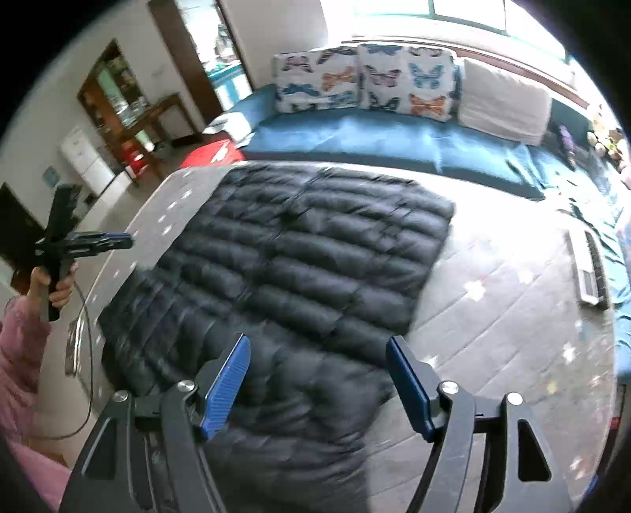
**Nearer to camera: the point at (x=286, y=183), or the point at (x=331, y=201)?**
point at (x=331, y=201)

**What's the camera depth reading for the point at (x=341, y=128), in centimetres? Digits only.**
113.7

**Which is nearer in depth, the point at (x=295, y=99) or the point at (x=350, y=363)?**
point at (x=350, y=363)

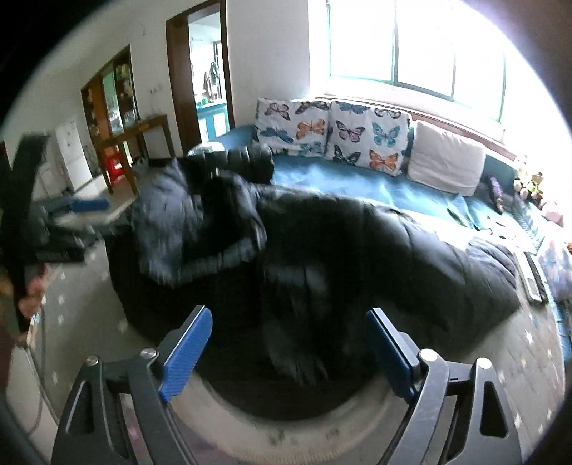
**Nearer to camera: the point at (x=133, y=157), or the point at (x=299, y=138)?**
point at (x=299, y=138)

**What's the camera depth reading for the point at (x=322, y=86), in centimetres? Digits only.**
179.2

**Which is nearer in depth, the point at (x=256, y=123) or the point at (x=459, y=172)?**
point at (x=459, y=172)

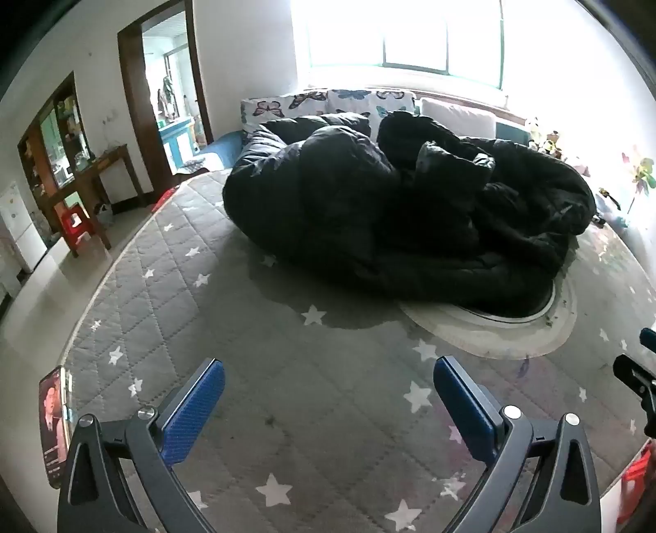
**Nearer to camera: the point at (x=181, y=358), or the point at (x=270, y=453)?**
point at (x=270, y=453)

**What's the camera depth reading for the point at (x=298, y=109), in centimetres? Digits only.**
137.4

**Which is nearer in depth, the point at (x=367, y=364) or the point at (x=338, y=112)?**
point at (x=367, y=364)

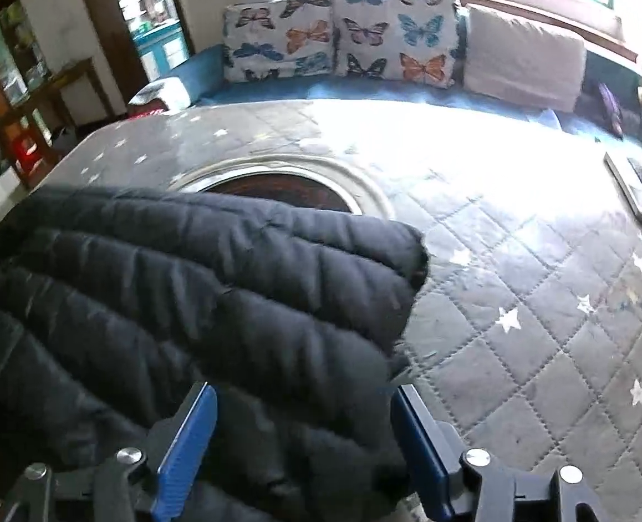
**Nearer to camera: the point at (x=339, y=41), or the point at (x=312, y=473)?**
point at (x=312, y=473)

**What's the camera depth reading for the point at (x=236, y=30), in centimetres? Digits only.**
145.8

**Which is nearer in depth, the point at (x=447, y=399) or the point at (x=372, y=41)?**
point at (x=447, y=399)

